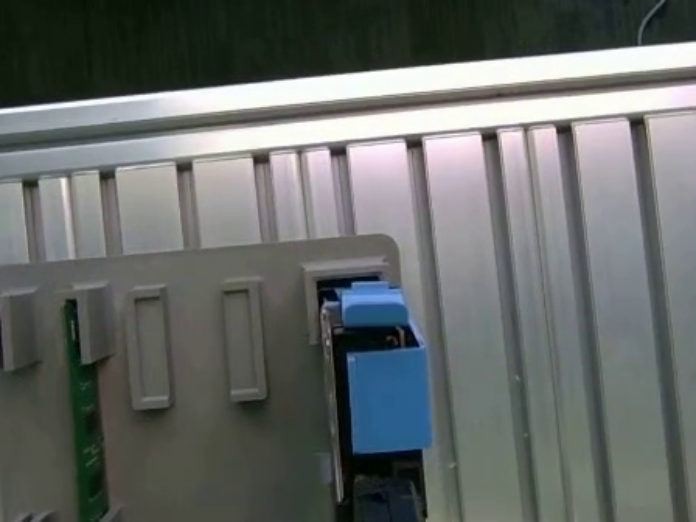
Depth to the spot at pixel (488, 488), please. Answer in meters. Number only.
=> 0.321
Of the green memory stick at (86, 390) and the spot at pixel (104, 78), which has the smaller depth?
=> green memory stick at (86, 390)
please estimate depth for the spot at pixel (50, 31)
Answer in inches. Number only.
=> 43.0
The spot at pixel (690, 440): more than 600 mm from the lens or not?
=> No.
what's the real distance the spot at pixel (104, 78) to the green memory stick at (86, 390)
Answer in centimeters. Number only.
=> 94.9
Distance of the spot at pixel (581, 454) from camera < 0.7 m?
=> Yes.
